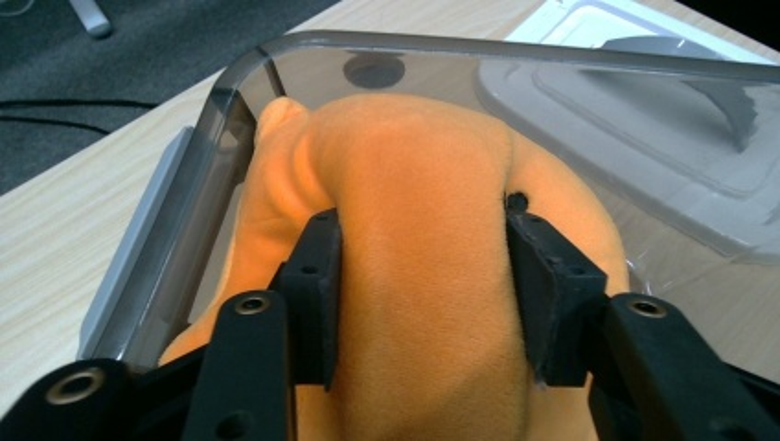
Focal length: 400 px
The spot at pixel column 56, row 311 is 0.0 centimeters above the table.
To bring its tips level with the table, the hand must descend 12.9 centimeters.
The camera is 23.2 centimeters above the table.
